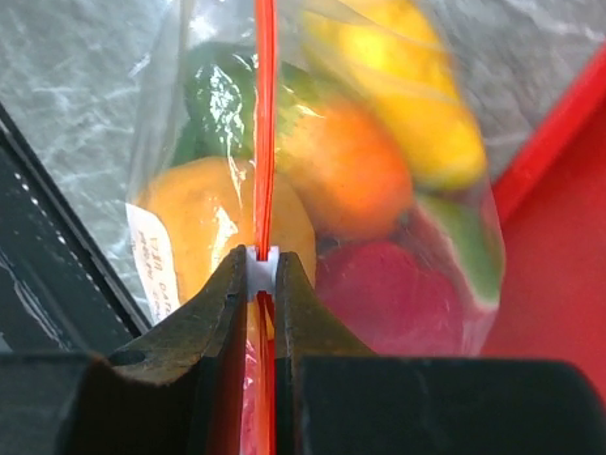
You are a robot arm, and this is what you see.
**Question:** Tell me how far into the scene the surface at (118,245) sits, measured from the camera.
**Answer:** 40.4 centimetres

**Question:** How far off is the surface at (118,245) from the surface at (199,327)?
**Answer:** 34.0 centimetres

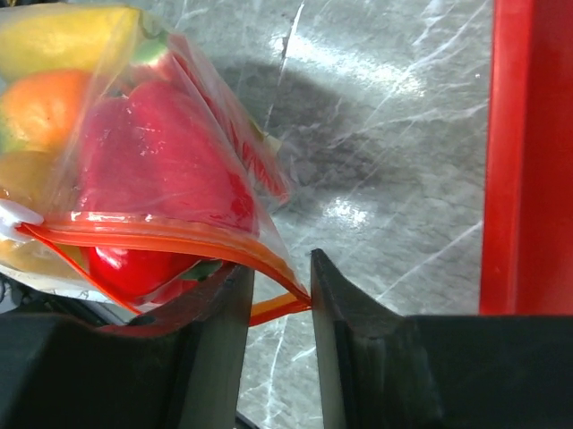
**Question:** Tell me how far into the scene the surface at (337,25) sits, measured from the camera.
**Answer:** 24.9 centimetres

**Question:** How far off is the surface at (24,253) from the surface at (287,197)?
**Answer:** 19.0 centimetres

